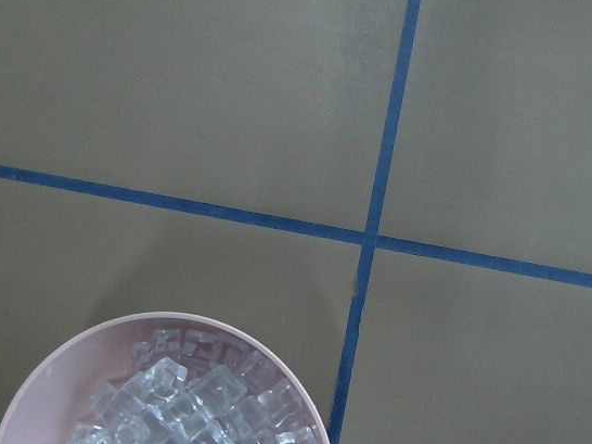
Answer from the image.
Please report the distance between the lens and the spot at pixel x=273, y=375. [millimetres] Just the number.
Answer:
319
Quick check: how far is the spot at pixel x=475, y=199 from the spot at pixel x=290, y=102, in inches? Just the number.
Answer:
6.4
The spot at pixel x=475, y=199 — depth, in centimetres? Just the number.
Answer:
38.3
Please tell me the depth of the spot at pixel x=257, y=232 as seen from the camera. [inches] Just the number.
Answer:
15.4
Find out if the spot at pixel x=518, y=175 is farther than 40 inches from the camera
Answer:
No.
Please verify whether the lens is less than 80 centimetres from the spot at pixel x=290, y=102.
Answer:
Yes.
